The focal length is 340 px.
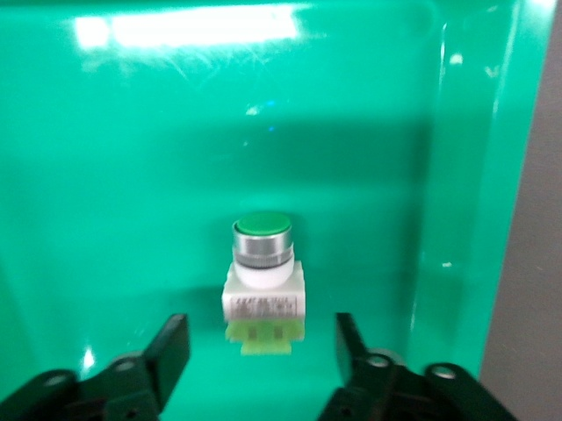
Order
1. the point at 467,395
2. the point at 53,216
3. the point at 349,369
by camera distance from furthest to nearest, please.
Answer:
the point at 53,216, the point at 349,369, the point at 467,395

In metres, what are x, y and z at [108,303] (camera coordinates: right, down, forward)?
(-0.094, 0.048, 0.181)

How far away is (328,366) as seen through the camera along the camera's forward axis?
198 mm

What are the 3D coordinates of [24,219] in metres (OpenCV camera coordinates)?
(-0.126, 0.003, 0.164)

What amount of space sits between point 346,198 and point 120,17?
0.121 metres

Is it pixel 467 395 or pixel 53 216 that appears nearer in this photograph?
pixel 467 395

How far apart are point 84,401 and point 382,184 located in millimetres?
140

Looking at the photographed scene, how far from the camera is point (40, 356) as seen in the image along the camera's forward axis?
0.631 ft

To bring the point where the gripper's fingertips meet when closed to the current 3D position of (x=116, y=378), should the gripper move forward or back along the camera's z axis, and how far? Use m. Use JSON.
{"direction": "back", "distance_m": 0.059}

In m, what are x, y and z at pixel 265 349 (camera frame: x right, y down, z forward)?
(-0.008, 0.063, 0.158)

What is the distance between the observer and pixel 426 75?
0.142 m

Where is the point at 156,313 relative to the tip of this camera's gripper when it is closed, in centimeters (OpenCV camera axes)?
(-5.8, -0.8, 1.9)

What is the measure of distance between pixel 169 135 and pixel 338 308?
0.402ft

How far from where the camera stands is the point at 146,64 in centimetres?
14.0

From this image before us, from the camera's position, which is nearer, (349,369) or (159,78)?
(349,369)

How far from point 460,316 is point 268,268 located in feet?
0.300

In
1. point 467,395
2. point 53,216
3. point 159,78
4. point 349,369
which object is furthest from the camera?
point 53,216

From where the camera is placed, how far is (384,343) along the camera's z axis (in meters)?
0.192

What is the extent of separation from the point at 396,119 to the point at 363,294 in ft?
0.296

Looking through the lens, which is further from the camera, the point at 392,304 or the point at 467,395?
the point at 392,304

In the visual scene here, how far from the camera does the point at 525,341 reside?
0.195 metres

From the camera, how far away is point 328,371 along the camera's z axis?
20.0 cm

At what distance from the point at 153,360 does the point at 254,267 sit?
5.2 cm

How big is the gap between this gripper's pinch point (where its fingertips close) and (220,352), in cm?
4.2

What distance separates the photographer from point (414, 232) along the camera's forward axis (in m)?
0.168

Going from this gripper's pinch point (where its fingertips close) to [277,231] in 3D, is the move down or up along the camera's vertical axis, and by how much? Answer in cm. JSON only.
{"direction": "up", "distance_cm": 5.5}

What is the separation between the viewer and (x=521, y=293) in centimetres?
18.3
